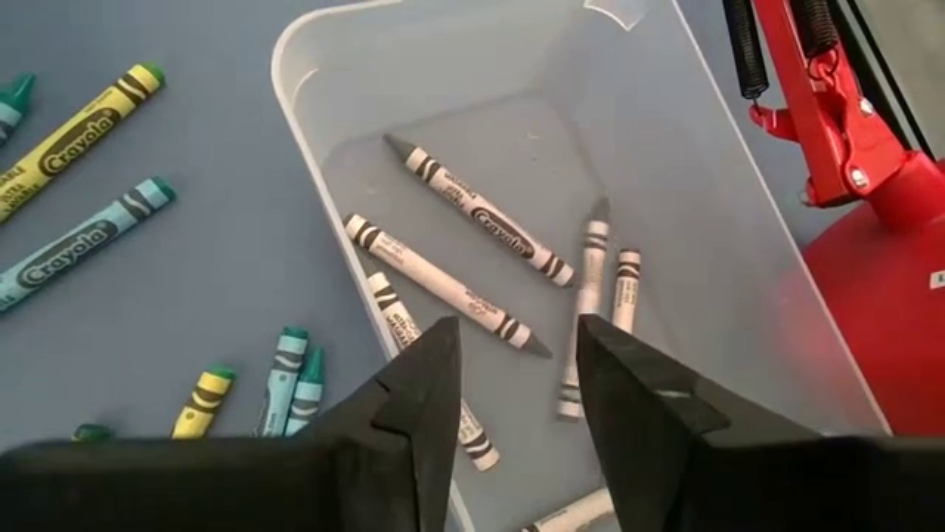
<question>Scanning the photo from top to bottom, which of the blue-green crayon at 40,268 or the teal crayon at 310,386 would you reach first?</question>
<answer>the blue-green crayon</answer>
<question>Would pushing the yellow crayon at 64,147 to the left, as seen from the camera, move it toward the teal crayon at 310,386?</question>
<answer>no</answer>
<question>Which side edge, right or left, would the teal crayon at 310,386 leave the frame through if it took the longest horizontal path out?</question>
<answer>right</answer>
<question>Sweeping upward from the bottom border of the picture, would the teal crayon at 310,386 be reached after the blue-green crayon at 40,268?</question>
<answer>no</answer>
